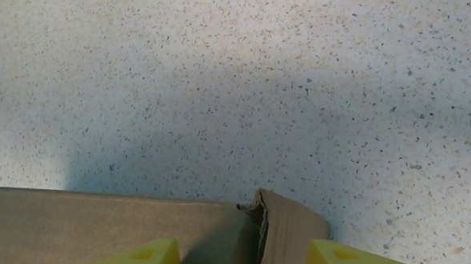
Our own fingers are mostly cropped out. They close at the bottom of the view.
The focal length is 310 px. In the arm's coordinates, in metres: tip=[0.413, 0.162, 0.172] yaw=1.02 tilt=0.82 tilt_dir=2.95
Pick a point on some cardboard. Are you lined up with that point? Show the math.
Cardboard: at (243, 251)
Spot straight below the gripper: (242, 254)
Error right in the picture ~ -0.001 m
Error up in the picture ~ 0.001 m
Picture right, in the arm's axes = (cos(yaw), sin(yaw)) = (cos(1.02), sin(1.02)) = (0.523, 0.852)
Picture up, in the arm's axes = (-sin(yaw), cos(yaw)) = (-0.852, 0.523)
Move = error right * picture right + error up * picture up = -0.001 * (0.523, 0.852) + 0.001 * (-0.852, 0.523) = (-0.001, 0.000) m
New position = tip + move = (0.413, 0.162) + (-0.001, 0.000) = (0.412, 0.162) m
Distance to move = sqrt((-0.001)**2 + 0.000**2) = 0.001 m
Lined up (within 0.02 m)? 0.001 < 0.02, so yes
